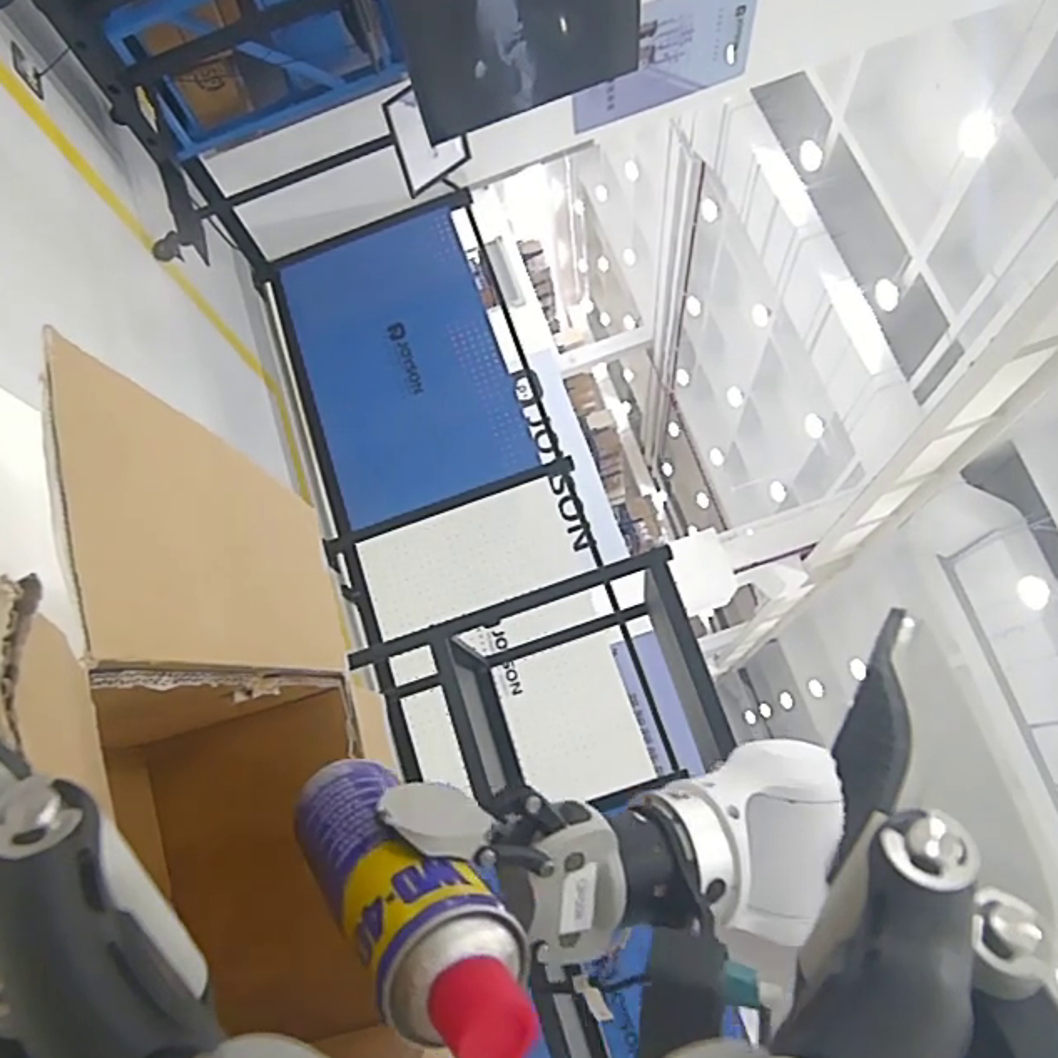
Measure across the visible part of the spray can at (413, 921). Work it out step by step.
Physical span ≈ 5.7 cm
Opposite edges: (357, 949), (488, 886)
Span in the image = √((488 − 357)² + (949 − 886)²) = 145 px
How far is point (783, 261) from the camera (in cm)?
485.8
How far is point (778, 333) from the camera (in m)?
5.168
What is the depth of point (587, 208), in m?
4.638
